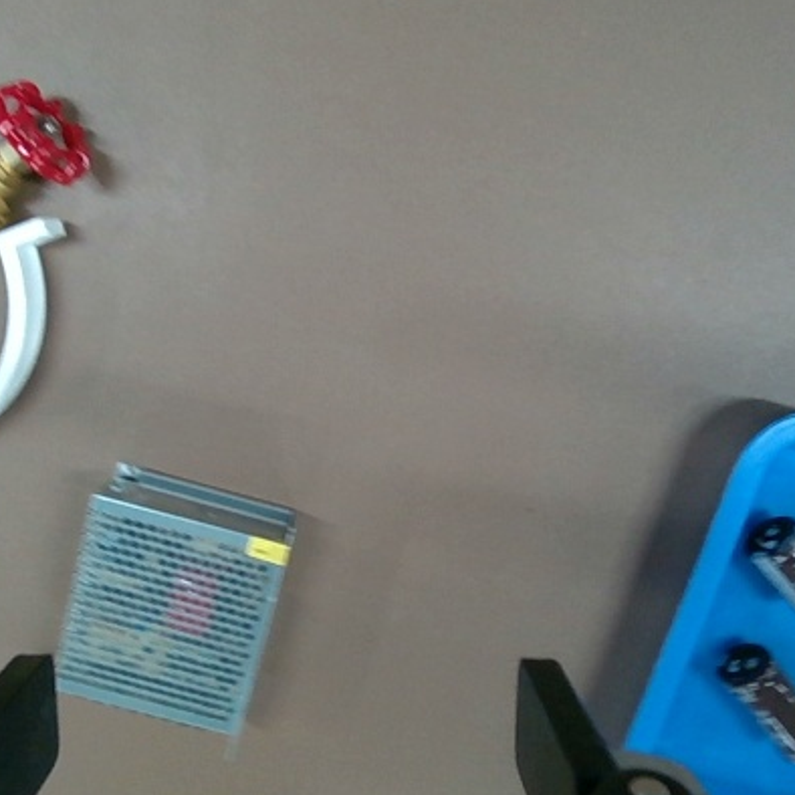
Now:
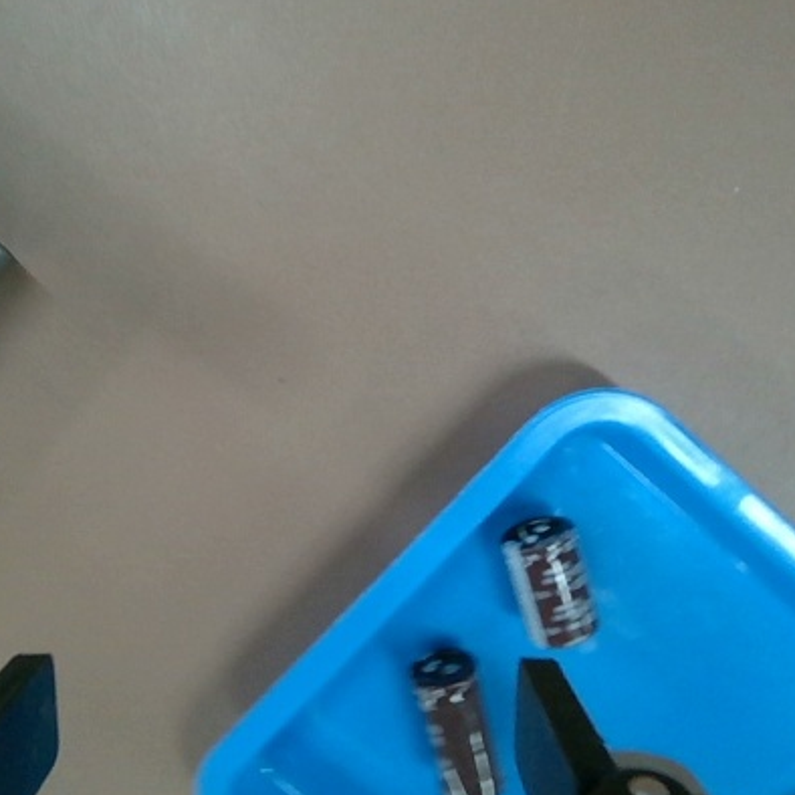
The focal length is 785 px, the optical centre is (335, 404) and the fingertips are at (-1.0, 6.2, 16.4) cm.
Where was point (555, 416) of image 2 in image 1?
[755, 451]
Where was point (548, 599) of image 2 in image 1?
out of view
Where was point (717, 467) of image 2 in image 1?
out of view
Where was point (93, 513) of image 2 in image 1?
[430, 664]
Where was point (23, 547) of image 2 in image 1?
[389, 711]
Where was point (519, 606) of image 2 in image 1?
[783, 594]
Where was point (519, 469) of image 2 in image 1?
[744, 501]
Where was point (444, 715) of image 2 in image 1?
[766, 700]
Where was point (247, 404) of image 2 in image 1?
[510, 537]
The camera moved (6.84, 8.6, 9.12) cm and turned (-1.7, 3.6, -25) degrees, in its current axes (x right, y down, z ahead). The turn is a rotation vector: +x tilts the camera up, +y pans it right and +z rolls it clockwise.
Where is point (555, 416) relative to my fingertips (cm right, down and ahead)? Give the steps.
In image 1: (755, 451)
Lens distortion: small
Corrected for the turn = (755, 451) rotated by (1.7, -3.6, 25) degrees = (642, 584)
Disparity in y = 584 - 416 = 168 px
Pixels from centre = 584 - 404 = 180 px
Depth = (focal length * move down - pixels from centre * move ahead) / disparity = (785 * 8.6 - 180 * 9.12) / 168 = (6751 - 1641.6) / 168 = 5109.4 / 168 = 30.4 cm
Right of the camera = (x - centre x) * depth / focal length = (555 - 335) * 30.4 / 785 = 8.5 cm
Down from the camera = (y - centre y) * depth / focal length = (416 - 404) * 30.4 / 785 = 0.5 cm
Offset = (right, down, depth) - fingertips = (8.5, 0.5, 30.4) - (-1.0, 6.2, 16.4) = (9.5, -5.7, 14.0) cm
Between the fingers? no
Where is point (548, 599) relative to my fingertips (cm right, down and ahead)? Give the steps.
In image 1: out of view, so can't triangulate
Estimated depth: about 31.0 cm
Right of the camera = (x - centre x) * depth / focal length = (548 - 335) * 31.0 / 785 = 8.4 cm
Down from the camera = (y - centre y) * depth / focal length = (599 - 404) * 31.0 / 785 = 7.7 cm
Offset = (right, down, depth) - fingertips = (8.4, 7.7, 31.0) - (-1.0, 6.2, 16.4) = (9.4, 1.5, 14.6) cm
Between the fingers? no
